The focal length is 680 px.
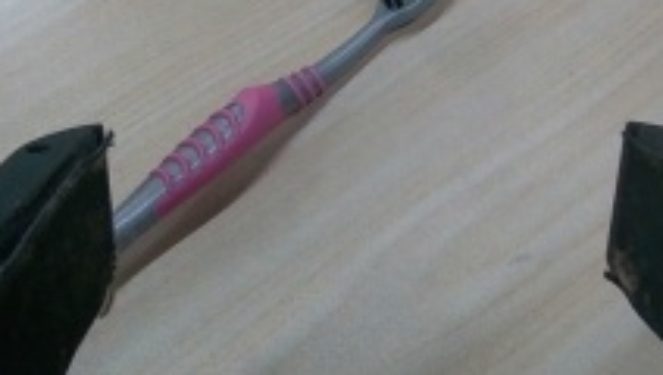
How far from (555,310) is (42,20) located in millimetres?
153

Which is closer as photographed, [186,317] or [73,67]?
[186,317]

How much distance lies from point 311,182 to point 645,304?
78mm

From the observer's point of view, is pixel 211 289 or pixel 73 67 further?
pixel 73 67

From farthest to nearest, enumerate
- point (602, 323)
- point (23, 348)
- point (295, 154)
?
point (295, 154)
point (602, 323)
point (23, 348)

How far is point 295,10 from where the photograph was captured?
18.0 centimetres

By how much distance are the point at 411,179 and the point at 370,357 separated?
40mm

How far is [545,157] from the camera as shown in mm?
152

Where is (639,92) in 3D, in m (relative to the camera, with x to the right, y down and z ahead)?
(0.071, -0.022, 0.158)

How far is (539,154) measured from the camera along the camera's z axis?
0.500ft

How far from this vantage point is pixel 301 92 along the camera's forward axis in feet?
0.528

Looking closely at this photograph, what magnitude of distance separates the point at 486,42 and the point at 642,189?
88 millimetres

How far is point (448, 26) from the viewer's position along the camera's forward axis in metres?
0.173

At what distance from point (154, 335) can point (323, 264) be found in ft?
0.121

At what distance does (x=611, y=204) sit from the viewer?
0.477 feet

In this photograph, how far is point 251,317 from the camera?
14.0 centimetres

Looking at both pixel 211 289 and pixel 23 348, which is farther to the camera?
pixel 211 289

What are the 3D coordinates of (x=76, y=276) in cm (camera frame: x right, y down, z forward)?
(-3.2, 1.1, 8.6)

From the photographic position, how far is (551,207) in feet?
0.479

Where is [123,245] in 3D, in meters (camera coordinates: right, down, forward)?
(-0.045, 0.012, 0.146)

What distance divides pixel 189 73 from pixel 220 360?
7.4 cm

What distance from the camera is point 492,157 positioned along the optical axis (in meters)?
0.153

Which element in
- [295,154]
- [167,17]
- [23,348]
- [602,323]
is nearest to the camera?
[23,348]
